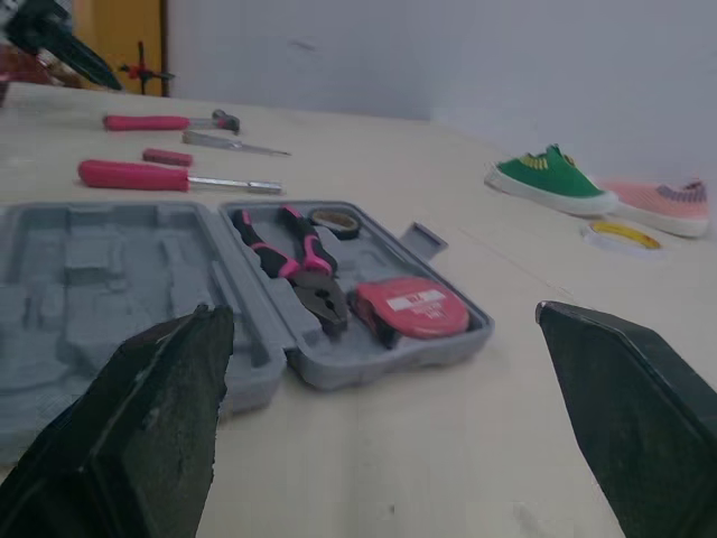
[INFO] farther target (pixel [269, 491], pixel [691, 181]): Pixel [691, 181].
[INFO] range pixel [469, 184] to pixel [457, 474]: 48.0 cm.
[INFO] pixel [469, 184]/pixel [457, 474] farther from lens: Pixel [469, 184].
